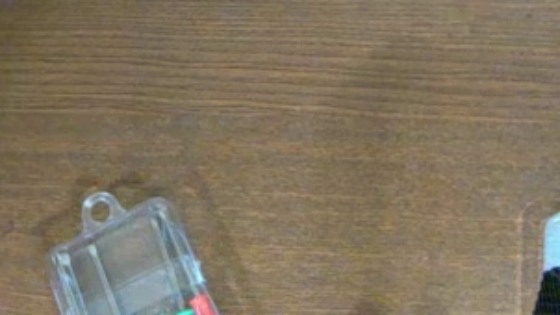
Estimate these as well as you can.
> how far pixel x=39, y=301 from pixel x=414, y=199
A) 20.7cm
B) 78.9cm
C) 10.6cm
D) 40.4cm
A)
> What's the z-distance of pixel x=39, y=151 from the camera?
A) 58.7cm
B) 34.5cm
B)
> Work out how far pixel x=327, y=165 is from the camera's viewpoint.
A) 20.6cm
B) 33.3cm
B)
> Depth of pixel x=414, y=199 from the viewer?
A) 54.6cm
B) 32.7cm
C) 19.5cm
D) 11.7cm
B)
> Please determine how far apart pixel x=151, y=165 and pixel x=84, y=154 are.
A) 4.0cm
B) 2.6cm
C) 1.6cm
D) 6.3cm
A)
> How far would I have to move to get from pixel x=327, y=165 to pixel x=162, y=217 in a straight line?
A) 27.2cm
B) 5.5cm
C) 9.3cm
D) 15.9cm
C)
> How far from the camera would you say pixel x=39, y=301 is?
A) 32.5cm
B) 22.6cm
A)
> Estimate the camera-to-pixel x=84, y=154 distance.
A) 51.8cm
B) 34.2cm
B)
